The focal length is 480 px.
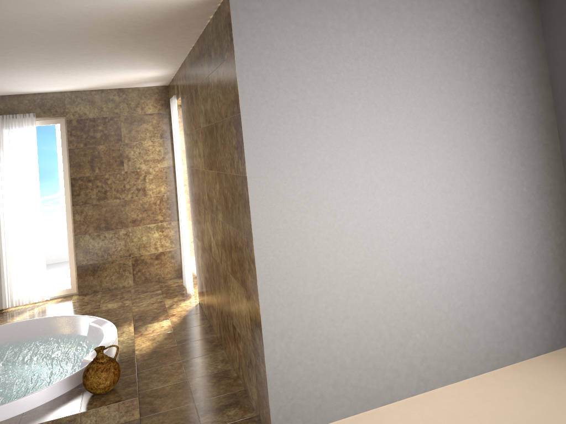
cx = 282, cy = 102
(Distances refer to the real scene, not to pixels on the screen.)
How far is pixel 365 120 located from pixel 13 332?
12.5 ft

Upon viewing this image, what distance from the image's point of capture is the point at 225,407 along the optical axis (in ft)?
9.71

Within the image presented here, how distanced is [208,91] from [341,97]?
1163 millimetres

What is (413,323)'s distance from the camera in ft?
9.58

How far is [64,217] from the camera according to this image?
8.13m

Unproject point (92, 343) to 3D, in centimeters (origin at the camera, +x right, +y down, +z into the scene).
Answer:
(-161, 204, 402)

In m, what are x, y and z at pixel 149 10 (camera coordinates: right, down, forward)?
(-0.84, -0.57, 2.99)

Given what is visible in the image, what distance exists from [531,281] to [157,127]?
4.59 meters

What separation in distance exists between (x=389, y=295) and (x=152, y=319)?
279 cm

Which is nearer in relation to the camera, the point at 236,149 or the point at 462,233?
the point at 236,149

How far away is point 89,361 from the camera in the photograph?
11.1 ft

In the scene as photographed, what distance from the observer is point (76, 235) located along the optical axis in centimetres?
583

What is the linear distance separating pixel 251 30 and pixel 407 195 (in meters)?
1.41

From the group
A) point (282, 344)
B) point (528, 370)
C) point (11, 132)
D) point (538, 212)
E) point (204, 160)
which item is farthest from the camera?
point (11, 132)

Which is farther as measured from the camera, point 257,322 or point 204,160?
point 204,160

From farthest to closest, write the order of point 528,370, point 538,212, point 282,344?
point 538,212
point 528,370
point 282,344

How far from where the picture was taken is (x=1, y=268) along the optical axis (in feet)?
18.0

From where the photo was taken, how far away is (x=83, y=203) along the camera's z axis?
589 cm

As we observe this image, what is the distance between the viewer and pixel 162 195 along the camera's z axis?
620 centimetres

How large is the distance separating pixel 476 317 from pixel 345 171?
1304 millimetres

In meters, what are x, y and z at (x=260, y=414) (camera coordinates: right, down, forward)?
(-0.13, 1.83, 2.80)

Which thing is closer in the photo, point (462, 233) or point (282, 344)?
point (282, 344)

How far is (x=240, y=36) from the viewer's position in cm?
277
